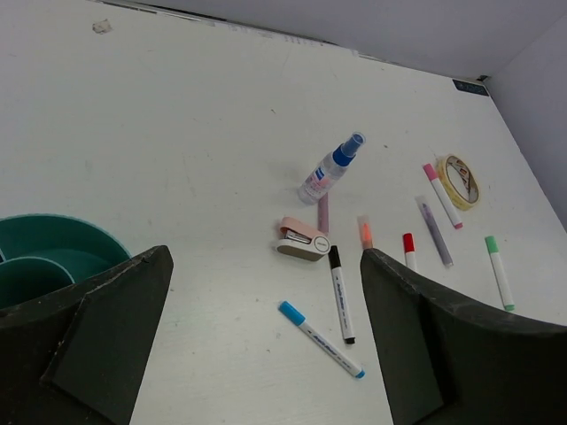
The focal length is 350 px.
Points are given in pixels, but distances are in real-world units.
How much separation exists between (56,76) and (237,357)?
1.312 ft

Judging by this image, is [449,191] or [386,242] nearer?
[386,242]

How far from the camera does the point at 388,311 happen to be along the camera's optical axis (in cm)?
11.3

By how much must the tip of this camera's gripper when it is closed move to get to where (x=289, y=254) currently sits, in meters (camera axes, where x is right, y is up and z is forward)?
(0.021, -0.031, 0.282)

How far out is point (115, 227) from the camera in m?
0.372

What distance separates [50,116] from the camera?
400mm

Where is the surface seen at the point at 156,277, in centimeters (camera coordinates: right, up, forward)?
(-4.7, -2.4, 13.5)

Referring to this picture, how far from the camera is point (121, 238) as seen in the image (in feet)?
1.213

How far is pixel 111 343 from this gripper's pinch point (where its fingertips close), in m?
0.069

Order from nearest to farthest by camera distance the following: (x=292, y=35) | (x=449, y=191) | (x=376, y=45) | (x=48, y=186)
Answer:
(x=48, y=186)
(x=449, y=191)
(x=292, y=35)
(x=376, y=45)

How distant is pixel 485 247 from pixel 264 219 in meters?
0.388

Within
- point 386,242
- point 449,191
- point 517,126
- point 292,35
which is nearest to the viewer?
point 386,242

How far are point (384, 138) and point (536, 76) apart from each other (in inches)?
18.52

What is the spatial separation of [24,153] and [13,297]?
184 mm

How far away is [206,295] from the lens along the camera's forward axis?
14.82 inches

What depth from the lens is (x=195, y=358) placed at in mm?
345

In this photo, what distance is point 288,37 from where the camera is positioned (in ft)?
2.083

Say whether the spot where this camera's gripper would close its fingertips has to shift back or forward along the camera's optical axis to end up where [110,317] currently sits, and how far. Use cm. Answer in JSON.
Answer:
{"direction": "back", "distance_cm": 5.1}

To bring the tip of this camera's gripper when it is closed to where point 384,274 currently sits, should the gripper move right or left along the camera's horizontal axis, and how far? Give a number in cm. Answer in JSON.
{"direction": "right", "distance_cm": 4.2}

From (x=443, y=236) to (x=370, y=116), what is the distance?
0.241m

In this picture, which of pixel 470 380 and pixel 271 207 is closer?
pixel 470 380

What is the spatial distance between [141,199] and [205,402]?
225mm

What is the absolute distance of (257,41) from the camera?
0.595 metres

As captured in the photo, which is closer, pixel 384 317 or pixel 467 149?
pixel 384 317

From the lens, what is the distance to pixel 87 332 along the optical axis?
0.087 metres

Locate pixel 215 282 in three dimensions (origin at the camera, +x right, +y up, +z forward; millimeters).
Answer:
(-68, -73, 386)

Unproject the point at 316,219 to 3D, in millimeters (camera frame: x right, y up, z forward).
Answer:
(54, -4, 473)
